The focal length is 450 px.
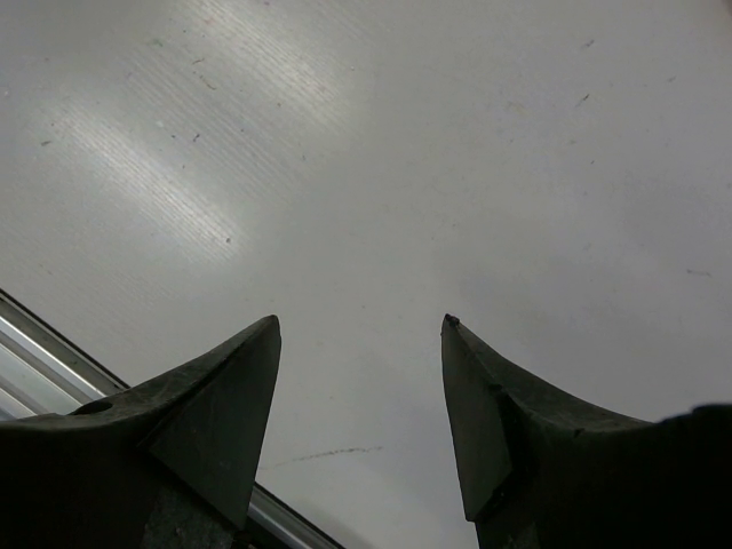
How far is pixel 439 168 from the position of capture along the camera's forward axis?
1.036 ft

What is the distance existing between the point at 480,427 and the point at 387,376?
24.9 centimetres

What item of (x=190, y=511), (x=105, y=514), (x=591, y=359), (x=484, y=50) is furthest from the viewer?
(x=591, y=359)

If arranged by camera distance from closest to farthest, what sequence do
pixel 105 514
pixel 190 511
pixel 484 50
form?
pixel 105 514, pixel 190 511, pixel 484 50

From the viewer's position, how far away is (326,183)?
31.8 centimetres

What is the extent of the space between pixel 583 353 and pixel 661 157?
0.15 metres

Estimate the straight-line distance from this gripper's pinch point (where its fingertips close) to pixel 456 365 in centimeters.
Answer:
4.1

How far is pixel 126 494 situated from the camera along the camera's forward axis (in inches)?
2.42

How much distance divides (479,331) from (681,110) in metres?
0.21

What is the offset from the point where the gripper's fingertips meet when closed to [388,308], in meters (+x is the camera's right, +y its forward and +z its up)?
(0.015, 0.180, -0.008)

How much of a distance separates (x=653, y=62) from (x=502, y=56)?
0.340ft

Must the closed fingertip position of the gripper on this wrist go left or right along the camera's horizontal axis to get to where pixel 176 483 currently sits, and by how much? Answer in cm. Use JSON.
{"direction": "left", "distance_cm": 2.8}

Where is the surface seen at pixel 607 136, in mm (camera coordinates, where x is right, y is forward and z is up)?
(162, 311, 95)

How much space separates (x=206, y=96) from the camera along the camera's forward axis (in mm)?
312

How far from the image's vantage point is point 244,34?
1.007ft

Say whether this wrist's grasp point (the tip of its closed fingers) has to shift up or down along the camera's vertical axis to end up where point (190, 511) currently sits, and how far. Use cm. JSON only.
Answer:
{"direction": "down", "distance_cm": 2.5}

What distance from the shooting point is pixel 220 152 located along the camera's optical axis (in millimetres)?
317

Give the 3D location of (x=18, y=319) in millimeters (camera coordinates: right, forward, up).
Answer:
(-268, 334, -36)

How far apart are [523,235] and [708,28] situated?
7.27 inches

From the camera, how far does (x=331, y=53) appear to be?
30.7 centimetres

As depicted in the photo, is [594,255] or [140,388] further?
[594,255]

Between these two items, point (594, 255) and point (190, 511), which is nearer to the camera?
point (190, 511)

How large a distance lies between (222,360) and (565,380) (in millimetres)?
296

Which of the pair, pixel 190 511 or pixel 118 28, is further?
pixel 118 28

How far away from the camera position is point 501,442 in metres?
0.08

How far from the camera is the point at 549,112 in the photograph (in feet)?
1.02

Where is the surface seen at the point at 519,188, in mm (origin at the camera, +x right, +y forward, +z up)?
(102, 317, 59)
